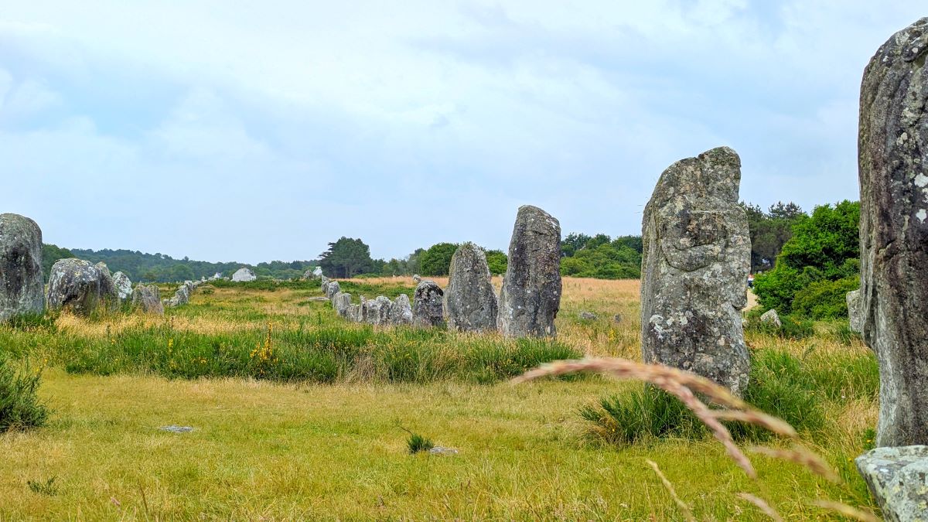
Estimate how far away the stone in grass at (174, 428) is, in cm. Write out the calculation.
Endpoints: (159, 429), (193, 429)
True size: about 37.9 cm
Size in the image = 193 - 159 = 34 px
Focal length: about 780 px
Depth = focal length * true size / size in the image = 780 * 37.9 / 34 = 869.5 cm
